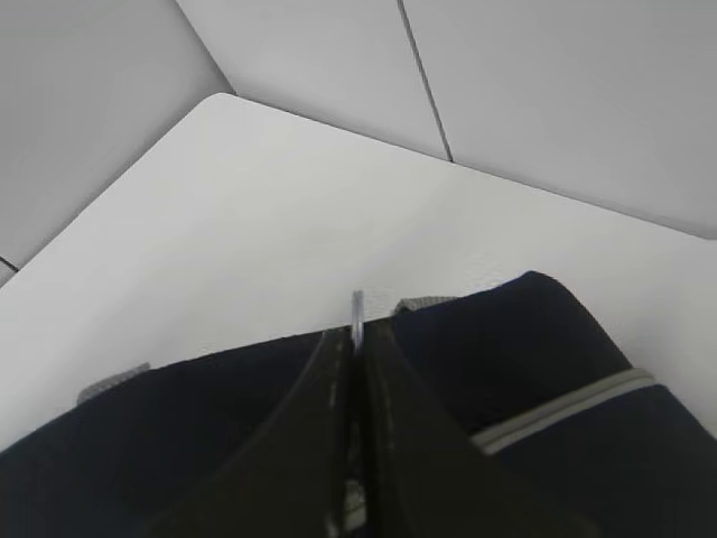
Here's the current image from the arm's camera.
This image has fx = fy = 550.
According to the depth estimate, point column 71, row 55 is 628 mm from the camera.
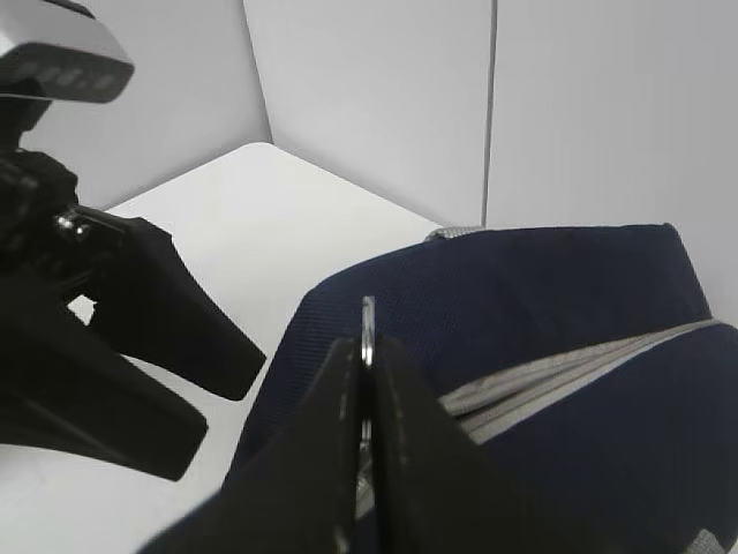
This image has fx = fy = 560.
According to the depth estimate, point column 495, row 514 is 62 mm from the camera.
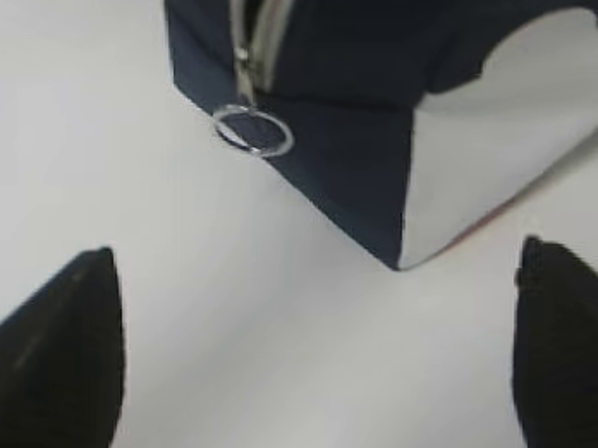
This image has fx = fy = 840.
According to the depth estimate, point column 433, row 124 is 273 mm from the camera.
